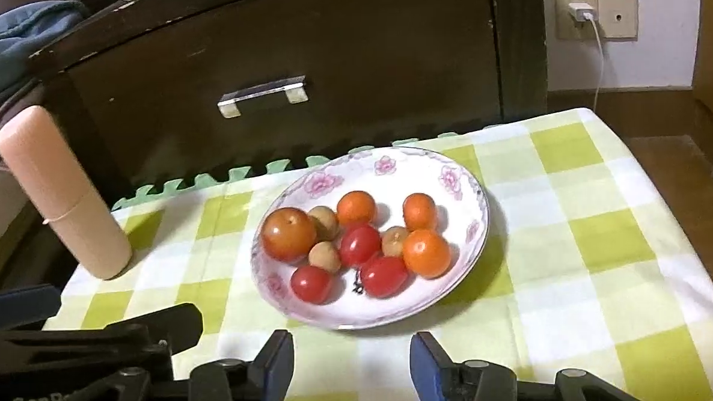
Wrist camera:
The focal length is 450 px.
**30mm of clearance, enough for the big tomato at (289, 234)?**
No

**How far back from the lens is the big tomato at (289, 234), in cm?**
Approximately 33.1cm

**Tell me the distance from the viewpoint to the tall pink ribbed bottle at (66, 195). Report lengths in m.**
Approximately 0.344m

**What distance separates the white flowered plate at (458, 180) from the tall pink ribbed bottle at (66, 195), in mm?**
Approximately 342mm

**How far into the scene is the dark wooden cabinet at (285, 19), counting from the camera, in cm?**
Approximately 37.0cm

